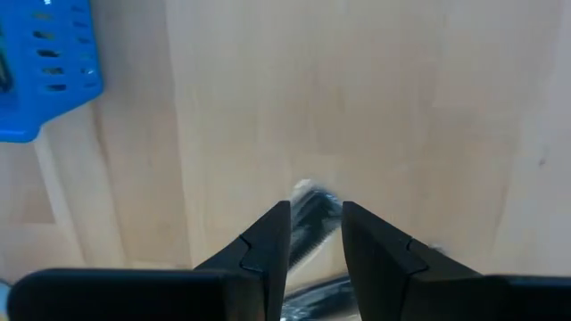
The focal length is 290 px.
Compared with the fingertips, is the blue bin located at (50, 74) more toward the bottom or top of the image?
Top.
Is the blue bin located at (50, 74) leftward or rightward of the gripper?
Left.
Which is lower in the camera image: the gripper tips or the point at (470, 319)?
The point at (470, 319).
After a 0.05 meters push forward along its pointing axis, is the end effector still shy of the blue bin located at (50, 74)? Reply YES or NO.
NO.
